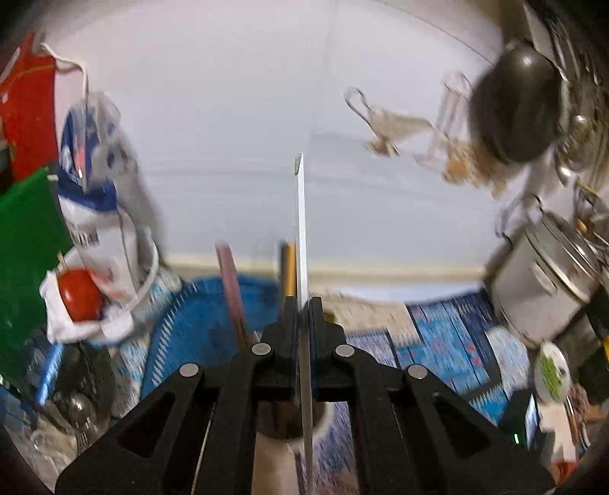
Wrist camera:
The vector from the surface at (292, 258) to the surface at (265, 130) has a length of 17 centimetres.
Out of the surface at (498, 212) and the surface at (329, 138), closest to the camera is the surface at (329, 138).
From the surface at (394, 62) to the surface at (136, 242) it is 38 centimetres.
